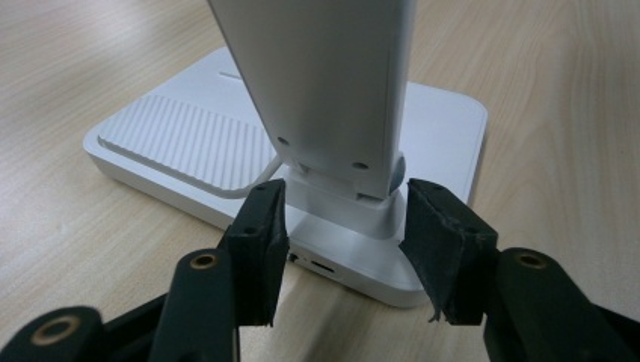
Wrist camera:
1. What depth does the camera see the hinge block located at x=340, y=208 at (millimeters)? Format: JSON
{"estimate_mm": 111}
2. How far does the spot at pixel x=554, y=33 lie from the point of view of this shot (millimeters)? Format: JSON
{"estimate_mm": 243}
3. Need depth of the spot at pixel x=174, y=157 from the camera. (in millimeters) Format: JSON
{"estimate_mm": 136}
